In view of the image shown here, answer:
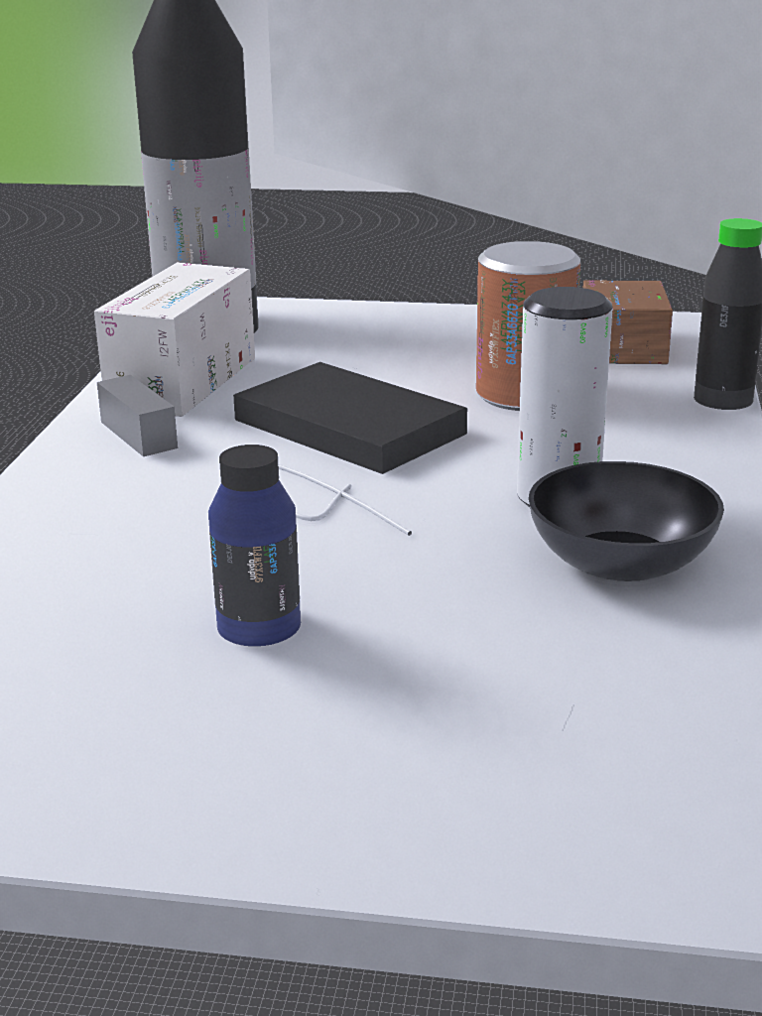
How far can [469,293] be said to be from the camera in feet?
13.790

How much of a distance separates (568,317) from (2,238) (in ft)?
14.476

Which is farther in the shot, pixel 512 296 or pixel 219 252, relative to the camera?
pixel 219 252

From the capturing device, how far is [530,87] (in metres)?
4.732

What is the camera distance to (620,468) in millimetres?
826

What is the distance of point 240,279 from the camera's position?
3.496 feet

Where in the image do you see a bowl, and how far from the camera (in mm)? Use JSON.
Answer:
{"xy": [625, 517], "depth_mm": 824}

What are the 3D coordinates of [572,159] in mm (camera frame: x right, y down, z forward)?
(661, -1200, 4666)

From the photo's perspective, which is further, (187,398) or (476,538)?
(187,398)

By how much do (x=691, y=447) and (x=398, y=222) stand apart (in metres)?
4.173

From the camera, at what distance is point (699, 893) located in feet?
1.787

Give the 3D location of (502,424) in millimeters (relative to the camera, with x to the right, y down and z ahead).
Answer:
(88, -61, 983)

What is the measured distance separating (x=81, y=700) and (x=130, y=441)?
315 millimetres

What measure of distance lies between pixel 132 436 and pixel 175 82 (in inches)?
11.77

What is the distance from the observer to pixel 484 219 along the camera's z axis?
5.008m

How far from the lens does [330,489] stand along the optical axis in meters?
0.884

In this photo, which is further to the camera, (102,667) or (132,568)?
(132,568)

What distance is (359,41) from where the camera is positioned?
5.410 meters
